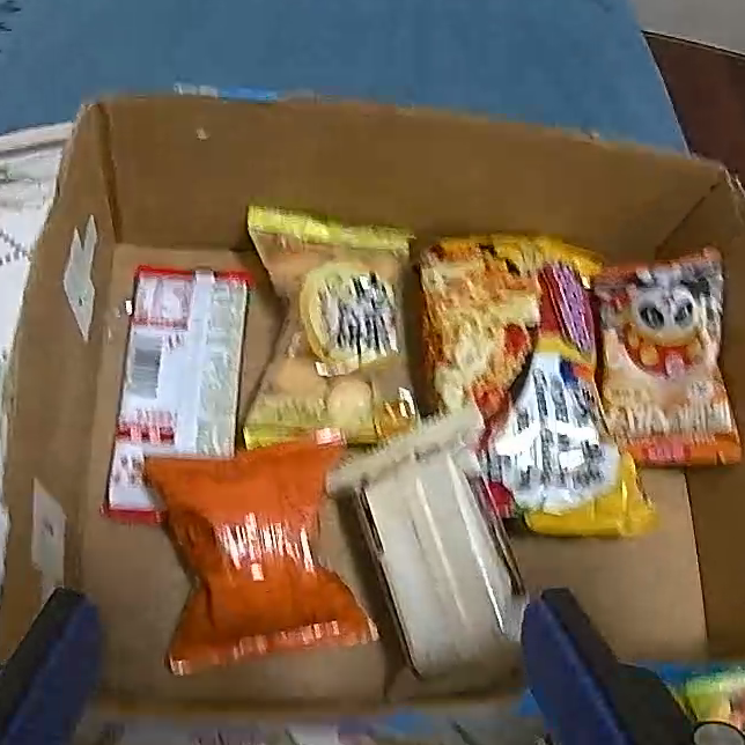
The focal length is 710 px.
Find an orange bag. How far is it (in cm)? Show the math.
Position in the image: (242, 518)
Opposite edges: (243, 453), (272, 651)
Span in the image = sqrt((272 - 243)**2 + (651 - 453)**2) = 200 px
True span ~ 8.6 cm
Depth = focal length * true span / span in the image = 710 * 8.6 / 200 = 30.5 cm
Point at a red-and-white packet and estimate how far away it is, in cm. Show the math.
Position in the image: (177, 403)
Opposite edges: (122, 387), (237, 403)
Span in the image = sqrt((237 - 122)**2 + (403 - 387)**2) = 116 px
True span ~ 5.6 cm
Depth = focal length * true span / span in the image = 710 * 5.6 / 116 = 34.3 cm
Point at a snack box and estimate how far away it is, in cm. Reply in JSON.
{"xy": [159, 178], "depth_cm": 32.7}
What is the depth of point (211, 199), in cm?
34.2
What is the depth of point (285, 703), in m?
0.280
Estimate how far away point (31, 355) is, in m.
0.239
